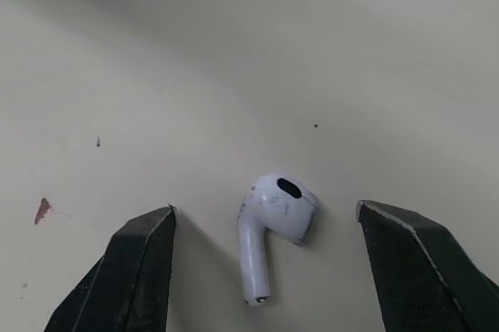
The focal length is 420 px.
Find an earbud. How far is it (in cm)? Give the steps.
Position in the image: (275, 211)
Edge pixels: (242, 282), (293, 181)
Span in pixels = √((293 − 242)² + (282 − 181)²) = 113 px
True span ≈ 2.7 cm
Depth = focal length × true span ÷ span in pixels = 420 × 2.7 ÷ 113 = 10.0 cm
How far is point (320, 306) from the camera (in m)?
0.097
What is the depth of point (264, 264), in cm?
9.8
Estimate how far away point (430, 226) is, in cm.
7.8
